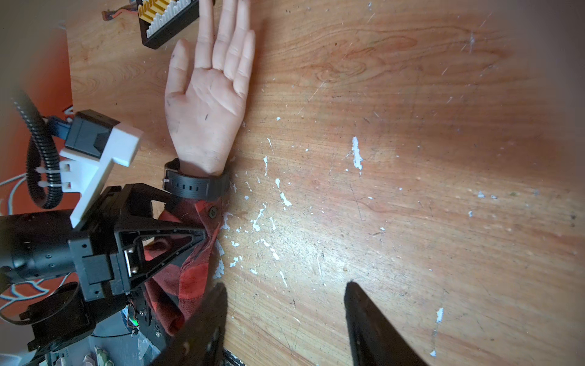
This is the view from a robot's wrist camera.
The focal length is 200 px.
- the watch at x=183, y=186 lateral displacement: 11.1 centimeters to the left
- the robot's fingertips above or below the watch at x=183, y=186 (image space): below
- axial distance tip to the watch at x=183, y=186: 12.9 centimeters
